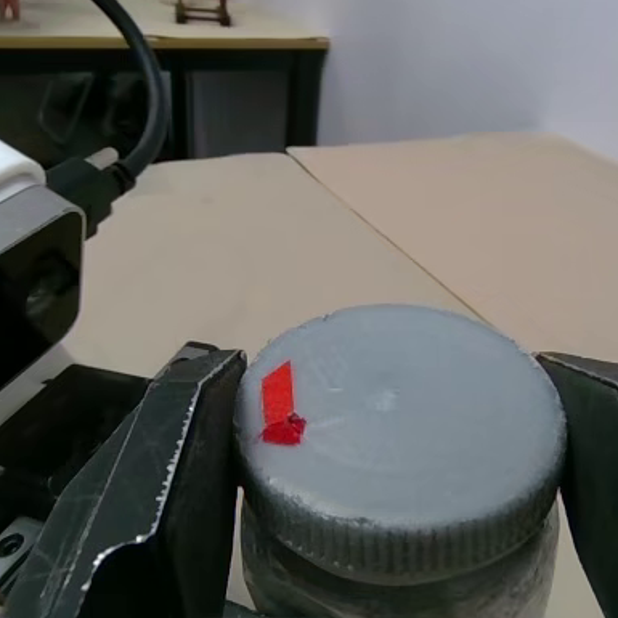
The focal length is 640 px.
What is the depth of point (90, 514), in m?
0.062
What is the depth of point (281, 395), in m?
0.089
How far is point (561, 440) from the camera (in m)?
0.083
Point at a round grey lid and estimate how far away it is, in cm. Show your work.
Position in the image: (403, 432)
Opposite edges: (238, 444), (564, 444)
Span in the image = 564 − 238 = 326 px
Physical span ≈ 4.3 cm
Distance from the camera = focal length × physical span ÷ span in the image = 640 × 4.3 ÷ 326 = 8.4 cm
